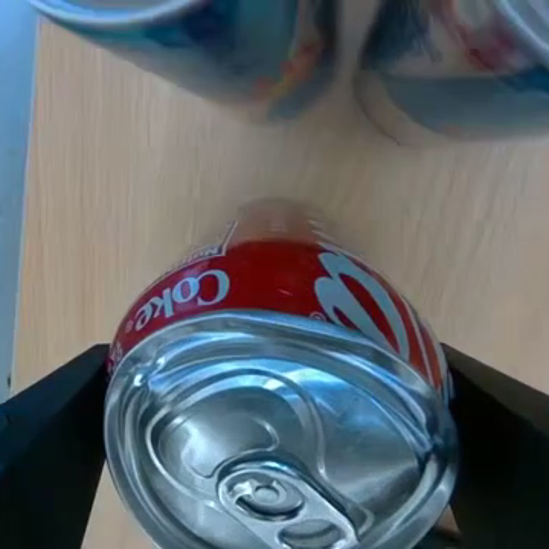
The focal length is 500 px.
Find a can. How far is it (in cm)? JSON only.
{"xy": [281, 427], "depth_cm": 7.3}
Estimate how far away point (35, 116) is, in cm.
20.8
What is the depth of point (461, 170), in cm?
17.1
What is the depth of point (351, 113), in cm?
17.6
